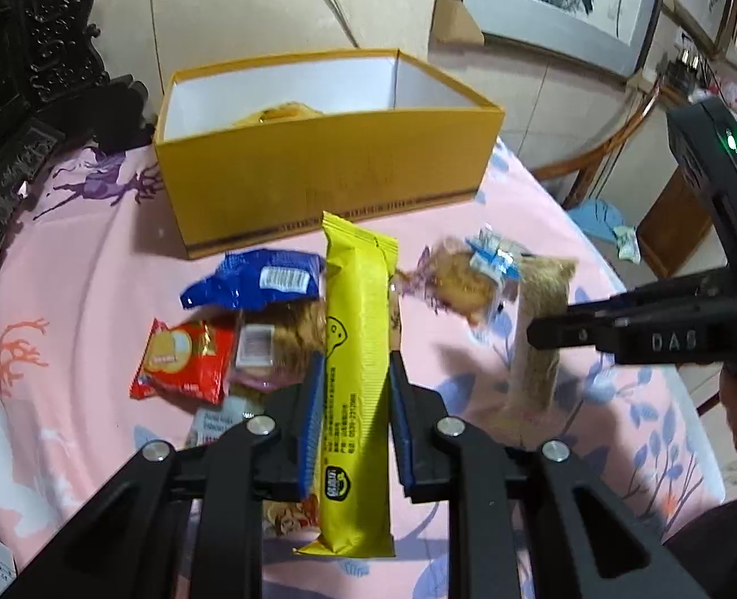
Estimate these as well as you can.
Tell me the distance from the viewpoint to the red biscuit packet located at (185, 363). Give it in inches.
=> about 7.9in
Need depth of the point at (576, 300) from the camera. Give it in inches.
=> about 12.3in
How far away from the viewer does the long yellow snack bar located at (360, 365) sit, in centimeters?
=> about 11.3cm
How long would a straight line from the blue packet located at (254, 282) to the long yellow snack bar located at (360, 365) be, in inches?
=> about 4.8in
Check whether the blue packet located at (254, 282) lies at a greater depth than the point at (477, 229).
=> no
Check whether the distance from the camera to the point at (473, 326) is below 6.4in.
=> no
